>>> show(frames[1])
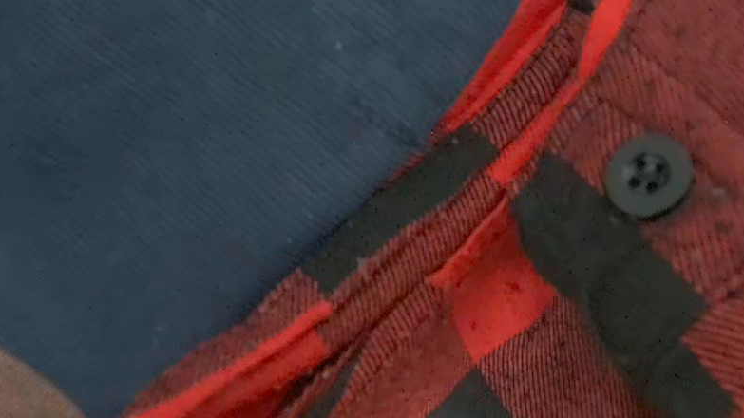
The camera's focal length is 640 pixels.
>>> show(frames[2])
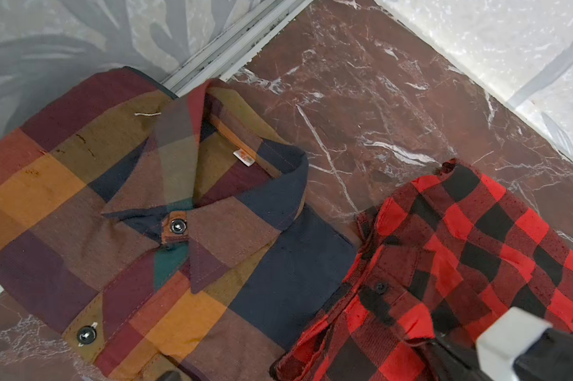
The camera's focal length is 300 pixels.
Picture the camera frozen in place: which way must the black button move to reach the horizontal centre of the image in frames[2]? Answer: Right
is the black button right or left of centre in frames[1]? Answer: Right
